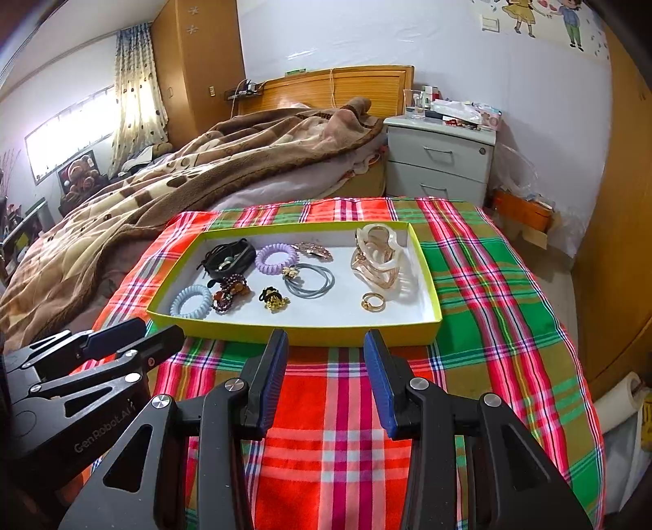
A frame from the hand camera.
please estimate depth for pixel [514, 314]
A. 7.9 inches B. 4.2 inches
A
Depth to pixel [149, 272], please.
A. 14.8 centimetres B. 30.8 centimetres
B
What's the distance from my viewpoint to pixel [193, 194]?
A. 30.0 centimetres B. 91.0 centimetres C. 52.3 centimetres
C
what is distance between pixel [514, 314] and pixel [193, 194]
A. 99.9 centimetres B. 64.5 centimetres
B
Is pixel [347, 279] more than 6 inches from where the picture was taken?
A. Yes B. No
A
